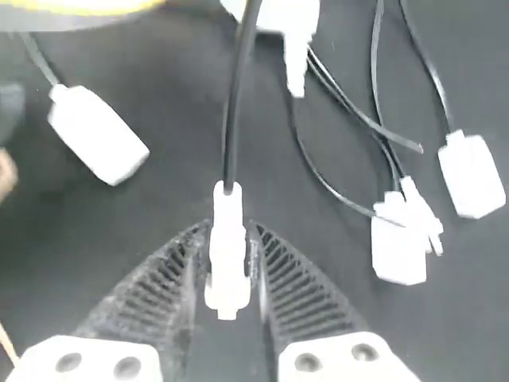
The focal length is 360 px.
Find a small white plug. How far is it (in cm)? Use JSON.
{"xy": [425, 220], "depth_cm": 24.8}
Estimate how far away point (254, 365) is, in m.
0.251
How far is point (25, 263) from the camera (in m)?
0.220
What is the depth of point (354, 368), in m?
0.072
